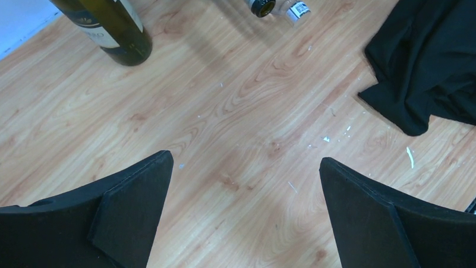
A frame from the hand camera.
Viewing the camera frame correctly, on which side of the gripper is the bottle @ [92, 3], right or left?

left

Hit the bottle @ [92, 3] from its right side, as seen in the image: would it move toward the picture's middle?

no

